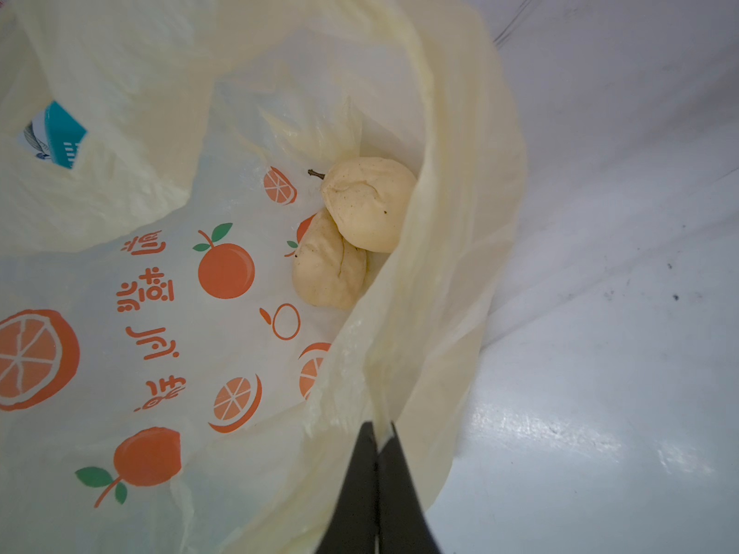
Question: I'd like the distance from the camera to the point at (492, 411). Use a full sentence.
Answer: The range from the camera to the point at (492, 411) is 24.8 cm.

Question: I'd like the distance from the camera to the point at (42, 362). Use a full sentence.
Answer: The range from the camera to the point at (42, 362) is 19.1 cm.

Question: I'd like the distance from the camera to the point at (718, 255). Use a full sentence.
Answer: The range from the camera to the point at (718, 255) is 17.0 cm.

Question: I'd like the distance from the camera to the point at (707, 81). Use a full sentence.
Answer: The range from the camera to the point at (707, 81) is 16.5 cm.

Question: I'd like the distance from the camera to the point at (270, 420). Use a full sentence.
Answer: The range from the camera to the point at (270, 420) is 24.5 cm.

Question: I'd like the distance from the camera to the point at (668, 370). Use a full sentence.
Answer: The range from the camera to the point at (668, 370) is 18.7 cm.

